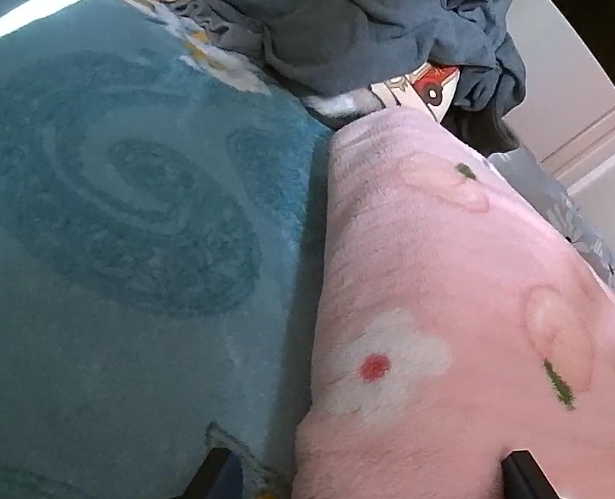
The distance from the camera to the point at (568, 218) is 0.761 m.
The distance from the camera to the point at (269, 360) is 0.161 m.
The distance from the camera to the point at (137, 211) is 0.167 m.
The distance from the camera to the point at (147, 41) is 0.275 m.
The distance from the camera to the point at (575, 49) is 1.519 m.
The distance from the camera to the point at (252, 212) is 0.216 m.
